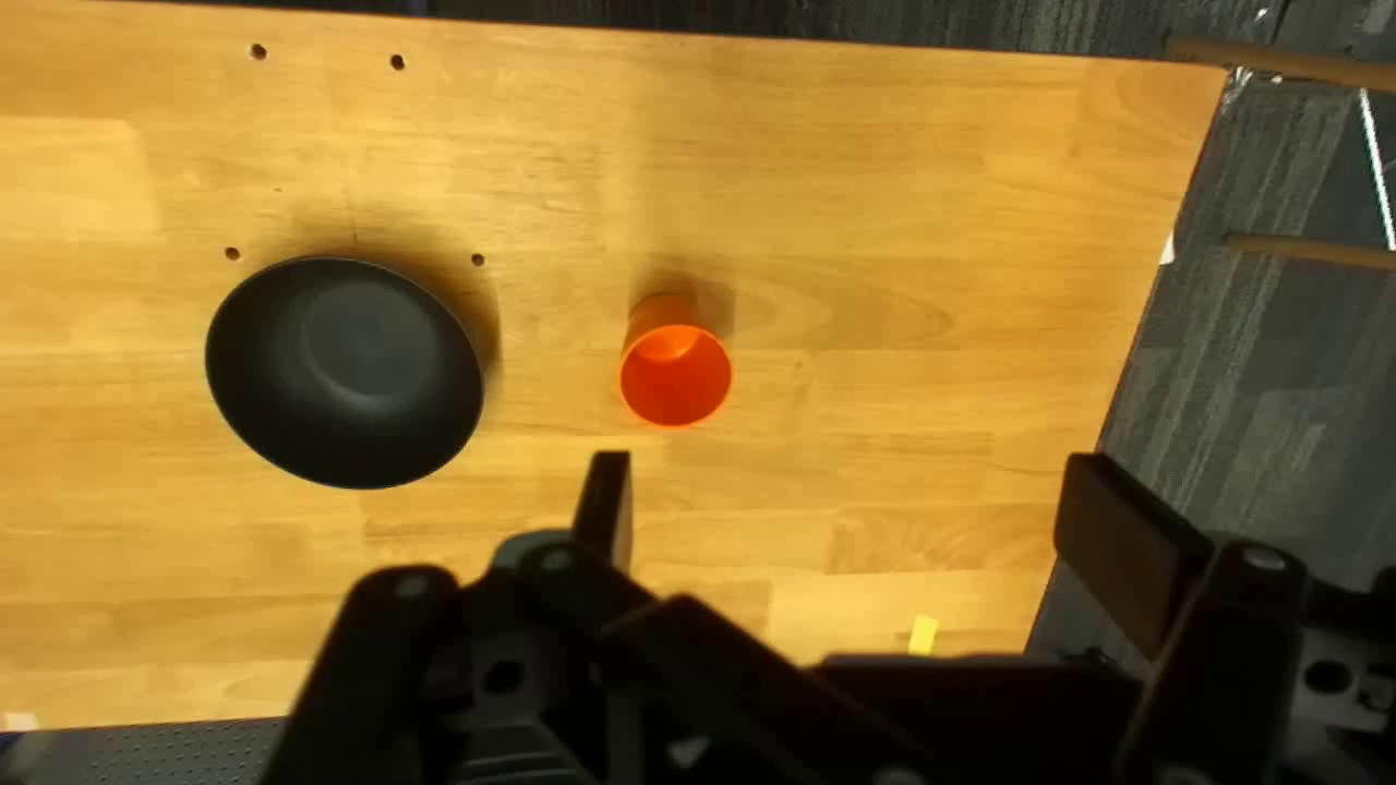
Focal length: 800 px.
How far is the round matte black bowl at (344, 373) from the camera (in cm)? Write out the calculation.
Real size ≈ 15.7 cm
Edge pixels: (308, 480), (379, 267)
Size in the image = √((379 − 308)² + (480 − 267)²) = 225 px
Depth = focal length × real size / size in the image = 800 × 15.7 / 225 = 55.8 cm
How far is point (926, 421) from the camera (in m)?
0.67
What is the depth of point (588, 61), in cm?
50.8
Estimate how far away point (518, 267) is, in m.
0.57
